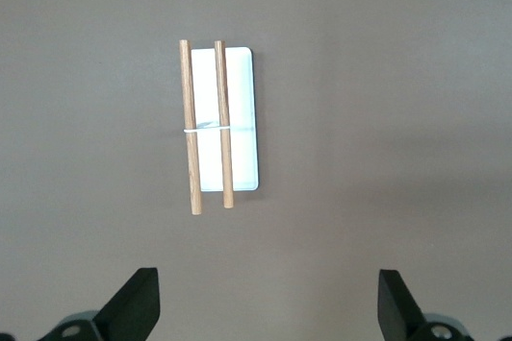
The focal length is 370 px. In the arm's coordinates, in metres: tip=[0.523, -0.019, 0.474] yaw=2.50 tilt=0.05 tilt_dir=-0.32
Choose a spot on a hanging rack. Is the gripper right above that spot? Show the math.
Hanging rack: at (222, 122)
Spot straight below the gripper: (299, 158)
Offset right in the image ≈ -0.105 m
Offset up in the image ≈ 0.066 m
Image right, in the arm's axes = (cos(yaw), sin(yaw)) = (cos(2.50), sin(2.50)) = (-0.801, 0.598)
Image up, in the arm's axes = (-sin(yaw), cos(yaw)) = (-0.598, -0.801)
Move = offset right × image right + offset up × image up = -0.105 × (-0.801, 0.598) + 0.066 × (-0.598, -0.801) = (0.045, -0.116) m
New position = tip + move = (0.523, -0.019) + (0.045, -0.116) = (0.568, -0.135) m
Distance to move = √(0.045² + (-0.116)²) = 0.124 m
Lined up (within 0.02 m)? 0.124 ≥ 0.02, so no
